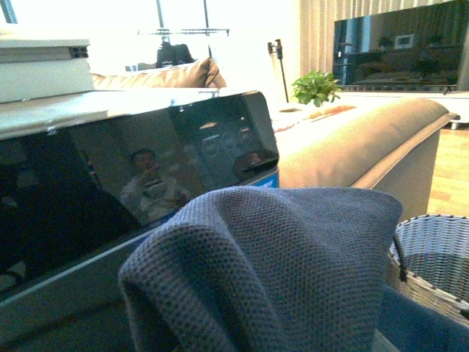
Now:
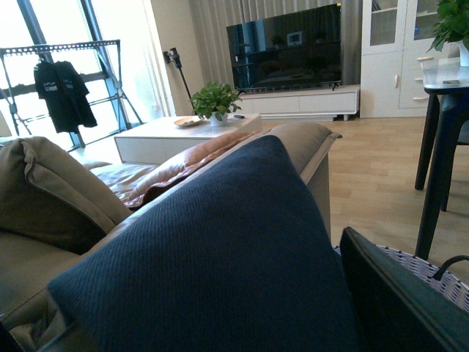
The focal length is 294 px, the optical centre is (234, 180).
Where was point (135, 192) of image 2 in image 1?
hidden
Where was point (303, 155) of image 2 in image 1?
[419, 120]
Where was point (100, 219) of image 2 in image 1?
hidden
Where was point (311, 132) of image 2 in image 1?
[428, 105]
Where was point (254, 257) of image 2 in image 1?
moved
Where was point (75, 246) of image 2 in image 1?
hidden
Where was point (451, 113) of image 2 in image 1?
out of view
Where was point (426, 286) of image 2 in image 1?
on the gripper
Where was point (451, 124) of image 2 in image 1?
out of view
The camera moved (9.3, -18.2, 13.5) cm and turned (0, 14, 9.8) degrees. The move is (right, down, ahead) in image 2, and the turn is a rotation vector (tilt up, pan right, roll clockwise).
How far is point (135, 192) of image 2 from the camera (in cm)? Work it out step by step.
Match in image 1: hidden, so can't triangulate
Depth by eye ≈ 105.9 cm
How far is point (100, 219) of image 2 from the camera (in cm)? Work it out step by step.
Match in image 1: hidden, so can't triangulate
Depth by eye ≈ 61.4 cm
